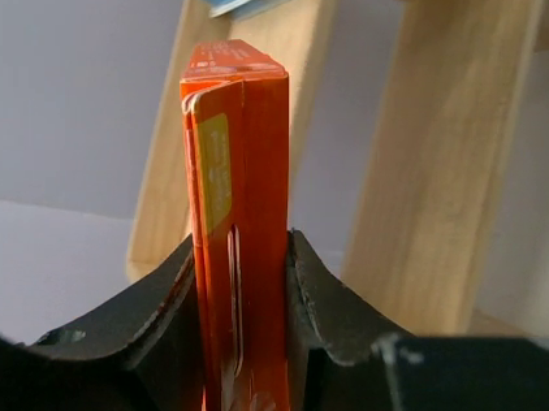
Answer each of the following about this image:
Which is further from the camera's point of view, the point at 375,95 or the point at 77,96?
the point at 375,95

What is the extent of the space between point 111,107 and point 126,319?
637mm

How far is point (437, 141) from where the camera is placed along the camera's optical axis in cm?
54.1

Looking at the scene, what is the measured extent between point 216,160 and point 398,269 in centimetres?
48.8

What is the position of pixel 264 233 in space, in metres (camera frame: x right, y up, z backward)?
(-0.002, -0.006, -0.121)

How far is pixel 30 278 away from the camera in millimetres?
624

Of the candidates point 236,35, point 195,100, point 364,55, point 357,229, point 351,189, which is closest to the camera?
point 195,100

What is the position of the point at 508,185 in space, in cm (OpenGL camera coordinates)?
(32.4, 2.8, -70.8)

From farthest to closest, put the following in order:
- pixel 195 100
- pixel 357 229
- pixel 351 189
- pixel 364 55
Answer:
pixel 351 189 > pixel 364 55 > pixel 357 229 > pixel 195 100

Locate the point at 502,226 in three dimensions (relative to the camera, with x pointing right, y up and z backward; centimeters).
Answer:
(31.3, -2.9, -70.4)

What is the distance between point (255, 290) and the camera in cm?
12.6

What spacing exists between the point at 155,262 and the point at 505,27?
42.0 centimetres

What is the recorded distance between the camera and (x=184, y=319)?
9.2 centimetres

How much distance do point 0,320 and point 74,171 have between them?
0.227 metres

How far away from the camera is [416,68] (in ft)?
1.940

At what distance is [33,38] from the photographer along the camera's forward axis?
23.29 inches

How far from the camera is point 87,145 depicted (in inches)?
27.24

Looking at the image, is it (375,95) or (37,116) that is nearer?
(37,116)

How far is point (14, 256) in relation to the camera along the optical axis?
2.097 ft

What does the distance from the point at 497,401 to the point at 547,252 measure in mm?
692

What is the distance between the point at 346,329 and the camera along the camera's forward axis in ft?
0.252

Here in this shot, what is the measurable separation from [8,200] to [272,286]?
2.243ft

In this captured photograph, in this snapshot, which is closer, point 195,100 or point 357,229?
point 195,100
